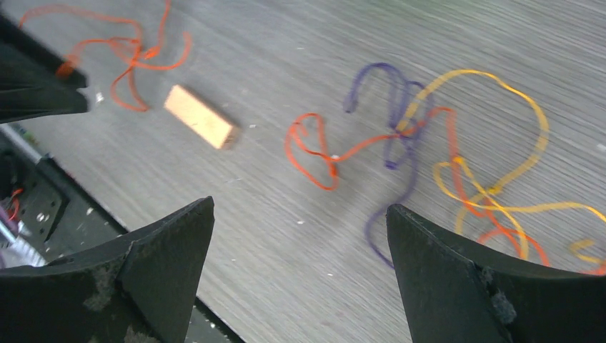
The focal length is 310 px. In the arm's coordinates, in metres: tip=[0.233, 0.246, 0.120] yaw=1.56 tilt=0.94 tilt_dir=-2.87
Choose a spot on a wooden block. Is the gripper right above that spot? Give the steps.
Wooden block: pixel (205, 121)
Where the gripper would land: (347, 195)
Gap right in the picture ≈ -0.125 m
Gap up in the picture ≈ 0.064 m
Picture right, in the arm's axes = (cos(yaw), sin(yaw)) = (cos(1.56), sin(1.56)) = (0.011, 1.000)
Picture up, in the arm's axes = (-sin(yaw), cos(yaw)) = (-1.000, 0.011)
Move = gap right · picture right + gap up · picture up = -0.125 · (0.011, 1.000) + 0.064 · (-1.000, 0.011) = (-0.065, -0.124) m
Goal = tip + move = (0.233, 0.246) + (-0.065, -0.124) = (0.168, 0.122) m
Distance to move = √((-0.065)² + (-0.124)²) = 0.140 m
Lined up (within 0.02 m)? 0.140 ≥ 0.02, so no
